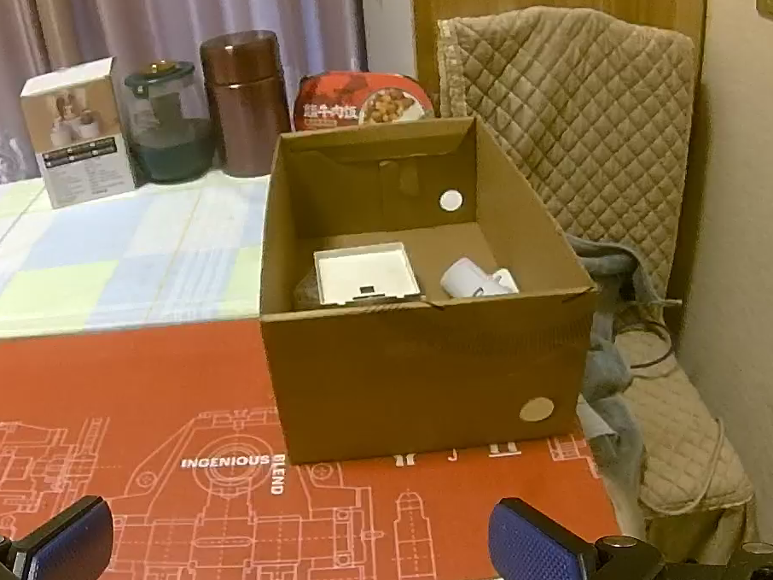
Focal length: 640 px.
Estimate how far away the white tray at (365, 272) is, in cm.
58.1
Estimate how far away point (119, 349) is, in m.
0.592
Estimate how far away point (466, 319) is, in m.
0.374
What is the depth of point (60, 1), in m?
1.400
